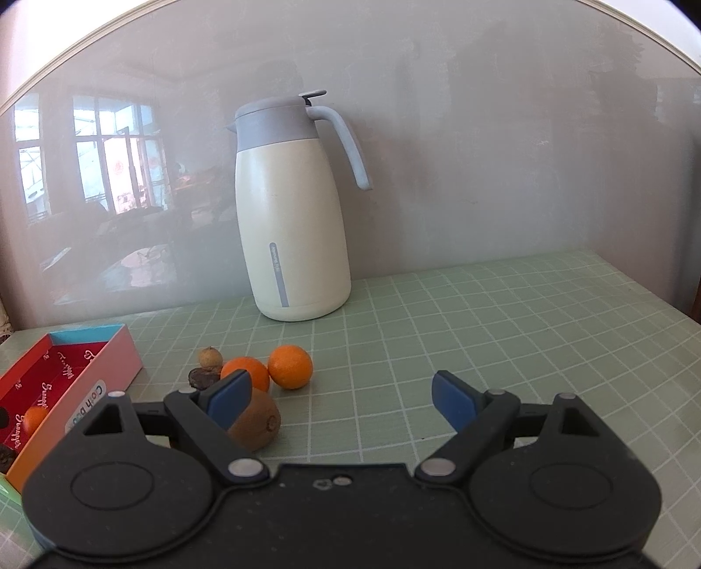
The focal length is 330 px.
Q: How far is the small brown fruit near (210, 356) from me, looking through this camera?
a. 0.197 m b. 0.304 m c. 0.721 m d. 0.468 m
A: b.
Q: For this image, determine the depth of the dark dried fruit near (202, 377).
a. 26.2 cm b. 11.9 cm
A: a.
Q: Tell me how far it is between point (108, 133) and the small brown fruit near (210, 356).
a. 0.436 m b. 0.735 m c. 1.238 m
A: a.
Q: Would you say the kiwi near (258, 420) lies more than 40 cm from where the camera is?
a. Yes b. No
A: b.
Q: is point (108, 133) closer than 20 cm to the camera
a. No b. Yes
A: a.
